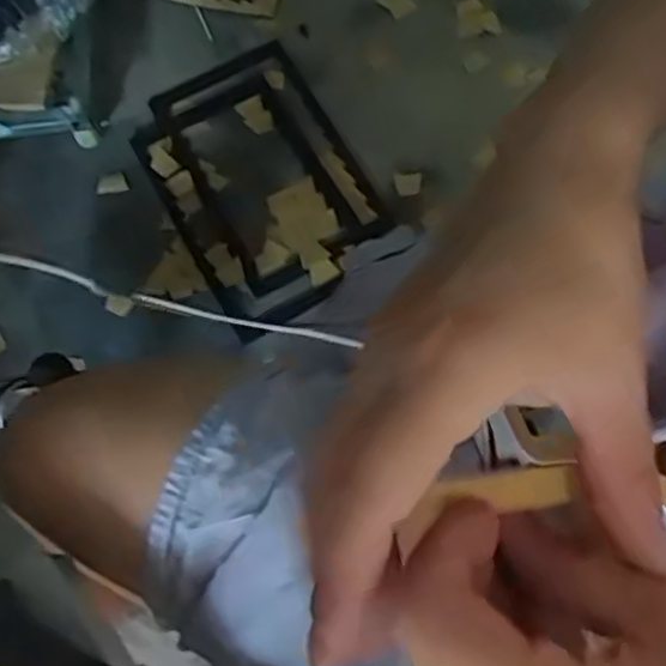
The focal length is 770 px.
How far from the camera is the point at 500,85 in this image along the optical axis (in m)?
1.09

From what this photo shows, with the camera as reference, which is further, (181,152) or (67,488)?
(181,152)

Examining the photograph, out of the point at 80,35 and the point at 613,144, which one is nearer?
the point at 613,144

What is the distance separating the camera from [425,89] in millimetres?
1092

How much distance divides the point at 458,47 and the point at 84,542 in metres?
0.97

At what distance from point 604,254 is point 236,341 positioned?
79.4 centimetres

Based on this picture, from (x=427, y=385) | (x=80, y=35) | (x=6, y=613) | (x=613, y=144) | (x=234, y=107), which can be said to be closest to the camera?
(x=427, y=385)

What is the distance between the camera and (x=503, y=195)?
0.23 metres

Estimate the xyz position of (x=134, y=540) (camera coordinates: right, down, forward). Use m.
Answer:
(-0.083, 0.087, 0.337)

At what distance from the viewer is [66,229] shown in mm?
1011

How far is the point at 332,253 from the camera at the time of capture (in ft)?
3.32

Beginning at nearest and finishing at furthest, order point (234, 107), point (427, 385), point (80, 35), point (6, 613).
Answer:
point (427, 385) < point (6, 613) < point (80, 35) < point (234, 107)

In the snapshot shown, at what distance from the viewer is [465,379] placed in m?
0.20

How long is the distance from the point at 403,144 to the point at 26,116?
48.6 centimetres

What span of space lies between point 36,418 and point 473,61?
3.080ft

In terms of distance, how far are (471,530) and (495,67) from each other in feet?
3.30

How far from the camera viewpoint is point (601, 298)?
0.685ft

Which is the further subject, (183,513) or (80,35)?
(80,35)

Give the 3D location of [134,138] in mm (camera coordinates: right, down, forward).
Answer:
(-275, -271, 1066)

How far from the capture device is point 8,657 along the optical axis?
305mm

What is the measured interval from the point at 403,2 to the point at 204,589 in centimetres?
105.0

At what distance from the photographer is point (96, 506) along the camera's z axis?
0.34 metres

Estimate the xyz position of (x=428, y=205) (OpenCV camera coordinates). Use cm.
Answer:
(12.8, -17.1, 102.6)
